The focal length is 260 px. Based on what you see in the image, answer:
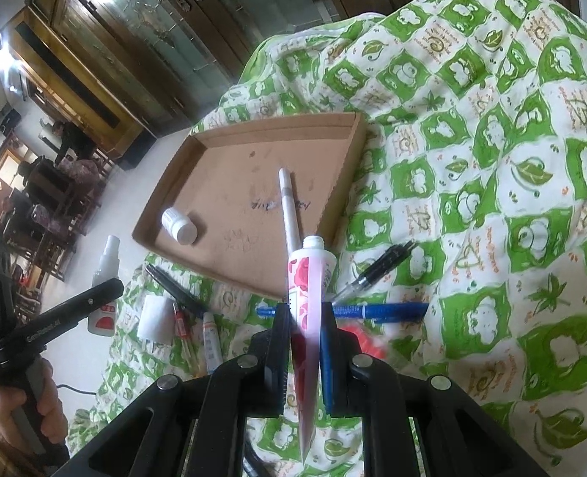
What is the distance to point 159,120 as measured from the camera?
78.21 inches

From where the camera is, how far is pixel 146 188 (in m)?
1.77

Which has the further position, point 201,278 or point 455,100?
point 201,278

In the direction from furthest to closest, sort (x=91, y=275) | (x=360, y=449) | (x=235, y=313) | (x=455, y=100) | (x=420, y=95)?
(x=91, y=275) → (x=235, y=313) → (x=420, y=95) → (x=455, y=100) → (x=360, y=449)

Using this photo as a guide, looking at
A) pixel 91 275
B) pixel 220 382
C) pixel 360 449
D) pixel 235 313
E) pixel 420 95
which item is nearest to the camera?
pixel 220 382

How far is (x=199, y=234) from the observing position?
12.67 inches

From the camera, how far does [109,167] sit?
2.68 metres

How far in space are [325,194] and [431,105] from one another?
13.8 centimetres

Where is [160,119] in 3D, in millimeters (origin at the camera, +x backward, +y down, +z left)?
(-1981, -1088, 1220)

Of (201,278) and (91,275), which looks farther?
(91,275)

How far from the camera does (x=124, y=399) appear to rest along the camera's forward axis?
0.24m

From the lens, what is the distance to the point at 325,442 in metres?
0.15

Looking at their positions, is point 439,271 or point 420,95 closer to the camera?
point 439,271

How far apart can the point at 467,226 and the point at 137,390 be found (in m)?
0.39

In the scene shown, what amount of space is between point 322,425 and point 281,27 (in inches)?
52.71

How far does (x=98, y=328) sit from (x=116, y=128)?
2678 millimetres

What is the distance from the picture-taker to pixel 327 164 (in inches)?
10.94

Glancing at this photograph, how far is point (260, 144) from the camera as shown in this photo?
353 millimetres

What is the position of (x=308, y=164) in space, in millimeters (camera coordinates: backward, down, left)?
(-291, -85, -16)

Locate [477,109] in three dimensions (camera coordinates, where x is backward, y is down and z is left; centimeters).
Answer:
(-15.2, -10.5, -14.7)

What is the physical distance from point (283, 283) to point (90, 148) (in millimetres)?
3368

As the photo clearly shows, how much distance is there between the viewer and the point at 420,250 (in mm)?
189

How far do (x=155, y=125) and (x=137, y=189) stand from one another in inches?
28.26
